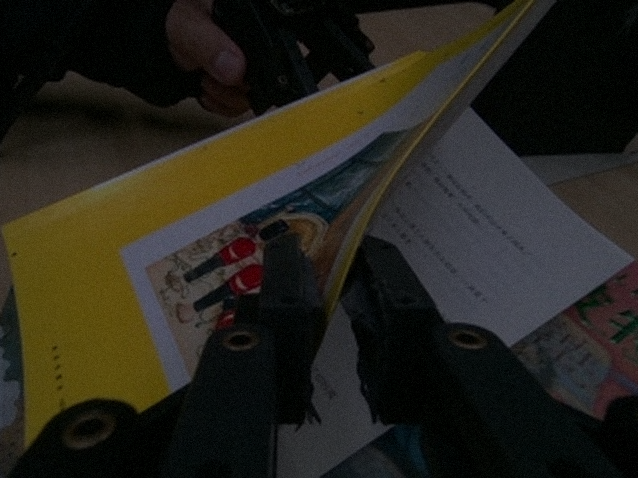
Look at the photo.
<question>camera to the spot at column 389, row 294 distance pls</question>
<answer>Estimated at 8.3 centimeters.</answer>
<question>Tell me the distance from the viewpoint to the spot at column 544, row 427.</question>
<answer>I'd estimate 5.4 centimeters.</answer>
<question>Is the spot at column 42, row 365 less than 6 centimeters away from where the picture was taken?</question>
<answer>no</answer>
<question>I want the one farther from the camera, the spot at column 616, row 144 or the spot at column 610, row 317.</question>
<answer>The spot at column 616, row 144.</answer>
